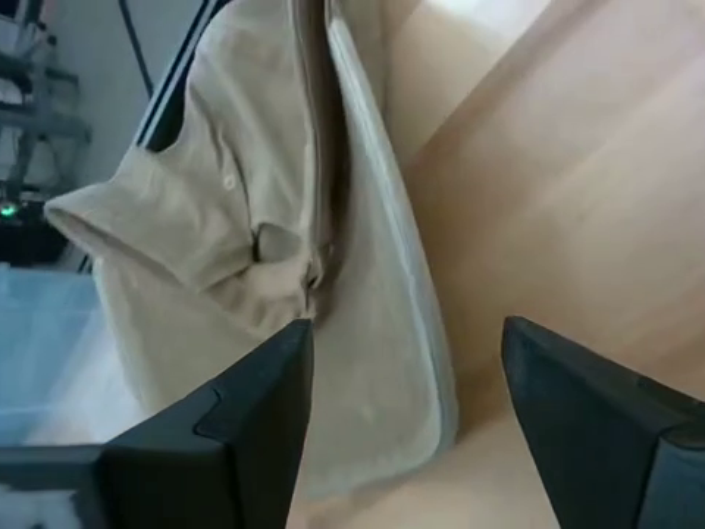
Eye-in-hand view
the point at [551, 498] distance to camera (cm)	8.4
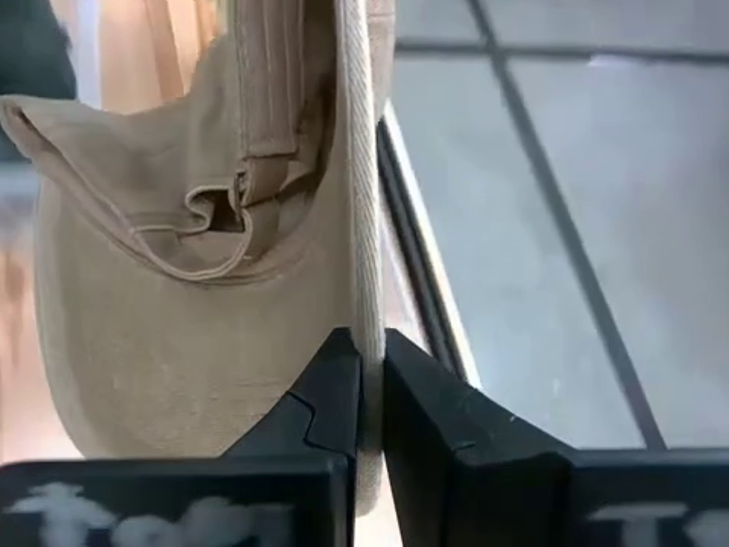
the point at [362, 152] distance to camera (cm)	10.5
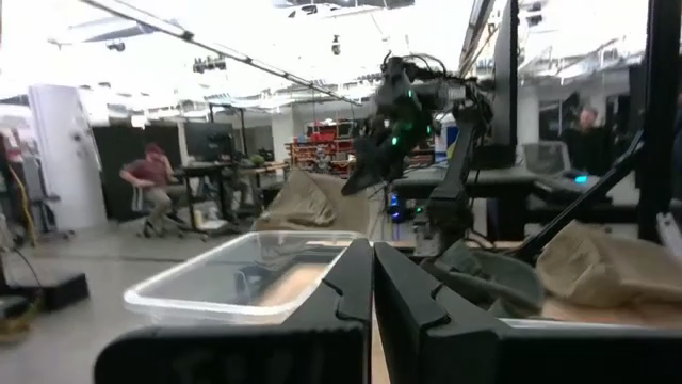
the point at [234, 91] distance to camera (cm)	527.0
